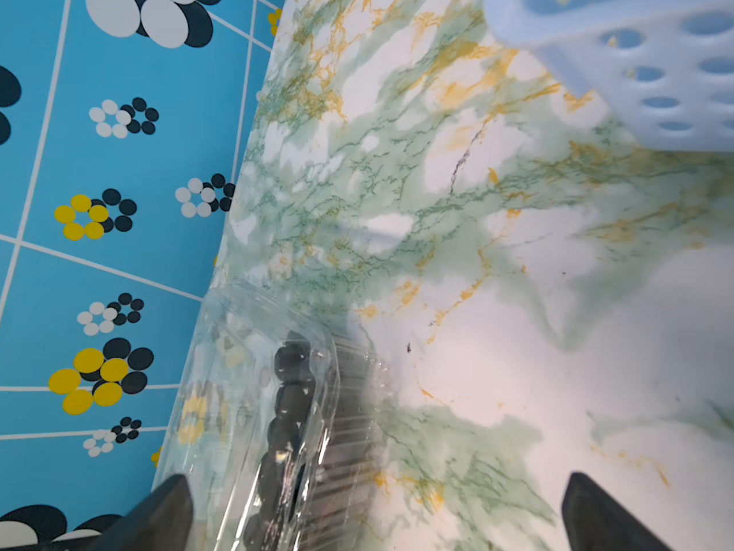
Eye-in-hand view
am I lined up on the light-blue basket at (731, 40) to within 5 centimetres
no
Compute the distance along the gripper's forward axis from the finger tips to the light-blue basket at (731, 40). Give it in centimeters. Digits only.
2.9
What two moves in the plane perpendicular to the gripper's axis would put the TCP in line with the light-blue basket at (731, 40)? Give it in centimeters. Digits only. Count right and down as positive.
[7.4, -9.3]
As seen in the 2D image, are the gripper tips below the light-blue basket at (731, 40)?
yes
